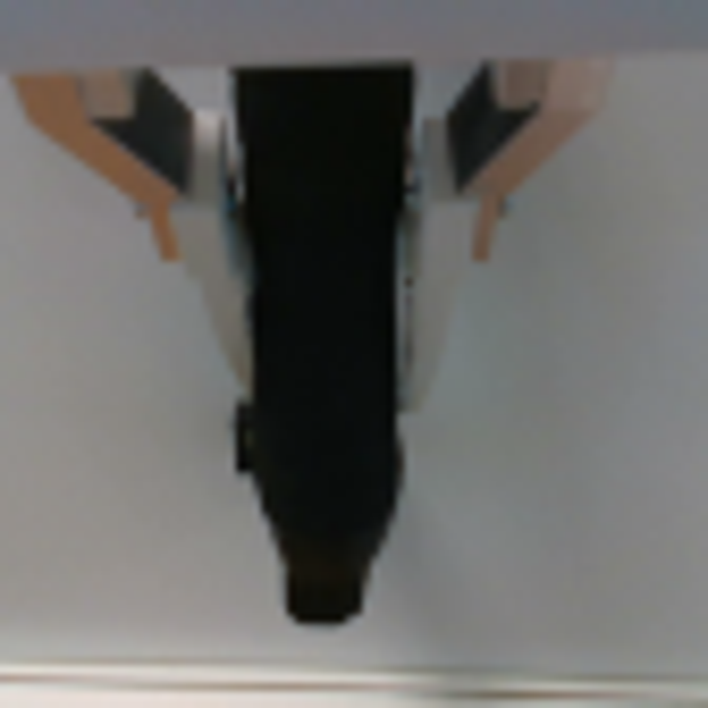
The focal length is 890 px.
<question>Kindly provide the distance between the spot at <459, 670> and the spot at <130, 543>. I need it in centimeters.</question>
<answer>It's about 18cm.</answer>
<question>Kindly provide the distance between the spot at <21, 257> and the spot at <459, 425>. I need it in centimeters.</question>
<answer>It's about 20cm.</answer>
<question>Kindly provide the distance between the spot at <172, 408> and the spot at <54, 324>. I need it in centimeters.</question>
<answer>It's about 6cm.</answer>
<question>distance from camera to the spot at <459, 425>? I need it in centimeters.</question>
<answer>It's about 40cm away.</answer>
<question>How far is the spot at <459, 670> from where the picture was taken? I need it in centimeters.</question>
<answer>46cm from the camera.</answer>
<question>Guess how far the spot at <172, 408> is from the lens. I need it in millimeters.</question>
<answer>391mm or so.</answer>
